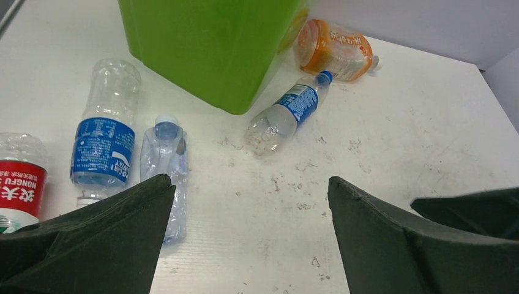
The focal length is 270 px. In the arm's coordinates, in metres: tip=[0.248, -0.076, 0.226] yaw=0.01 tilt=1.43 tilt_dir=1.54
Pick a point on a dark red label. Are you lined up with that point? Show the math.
Dark red label: at (22, 176)
Going straight down, the gripper lands at: (204, 250)
Error right in the image ≈ -0.196 m
Error up in the image ≈ 0.049 m
Image right, in the arm's axes = (cos(yaw), sin(yaw)) = (cos(0.01), sin(0.01)) = (1.000, 0.010)
Image up, in the arm's axes = (-sin(yaw), cos(yaw)) = (-0.010, 1.000)
Move = error right × image right + error up × image up = -0.196 × (1.000, 0.010) + 0.049 × (-0.010, 1.000) = (-0.196, 0.047) m
Goal = tip + move = (0.248, -0.076) + (-0.196, 0.047) = (0.052, -0.029) m
Length of the move = √((-0.196)² + 0.047²) = 0.202 m
Lined up (within 0.02 m)? 0.202 ≥ 0.02, so no
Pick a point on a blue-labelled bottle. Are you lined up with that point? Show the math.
Blue-labelled bottle: at (105, 134)
Going straight down, the gripper lands at: (204, 250)
Error right in the image ≈ -0.133 m
Error up in the image ≈ 0.107 m
Image right, in the arm's axes = (cos(yaw), sin(yaw)) = (cos(0.01), sin(0.01)) = (1.000, 0.010)
Image up, in the arm's axes = (-sin(yaw), cos(yaw)) = (-0.010, 1.000)
Move = error right × image right + error up × image up = -0.133 × (1.000, 0.010) + 0.107 × (-0.010, 1.000) = (-0.134, 0.106) m
Goal = tip + move = (0.248, -0.076) + (-0.134, 0.106) = (0.114, 0.030) m
Length of the move = √((-0.134)² + 0.106²) = 0.171 m
Lined up (within 0.02 m)? 0.171 ≥ 0.02, so no
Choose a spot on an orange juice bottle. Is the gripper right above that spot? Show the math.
Orange juice bottle: at (332, 48)
Going straight down, the gripper lands at: (204, 250)
Error right in the image ≈ 0.195 m
Error up in the image ≈ 0.369 m
Image right, in the arm's axes = (cos(yaw), sin(yaw)) = (cos(0.01), sin(0.01)) = (1.000, 0.010)
Image up, in the arm's axes = (-sin(yaw), cos(yaw)) = (-0.010, 1.000)
Move = error right × image right + error up × image up = 0.195 × (1.000, 0.010) + 0.369 × (-0.010, 1.000) = (0.191, 0.371) m
Goal = tip + move = (0.248, -0.076) + (0.191, 0.371) = (0.439, 0.295) m
Length of the move = √(0.191² + 0.371²) = 0.417 m
Lined up (within 0.02 m)? 0.417 ≥ 0.02, so no
